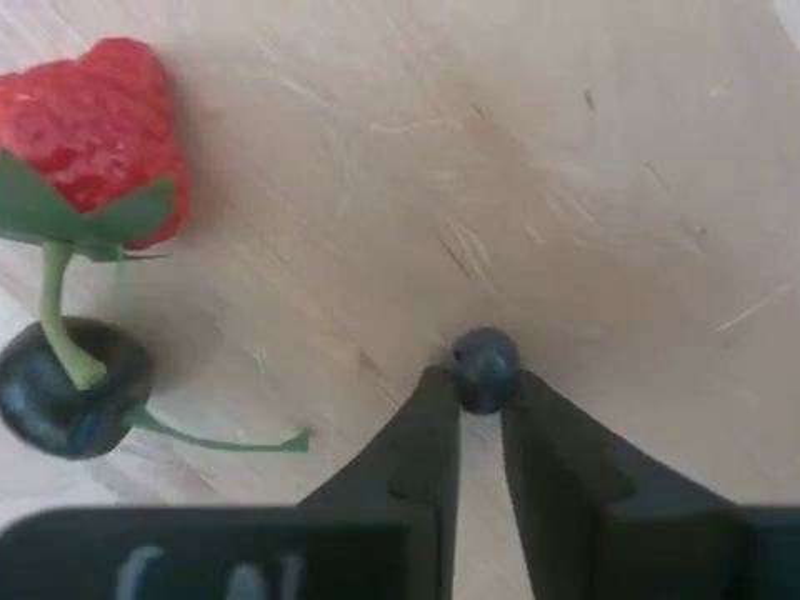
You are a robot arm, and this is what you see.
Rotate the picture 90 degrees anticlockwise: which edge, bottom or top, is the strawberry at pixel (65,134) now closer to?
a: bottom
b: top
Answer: a
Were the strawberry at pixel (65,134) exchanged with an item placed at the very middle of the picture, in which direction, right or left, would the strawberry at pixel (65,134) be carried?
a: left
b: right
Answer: b
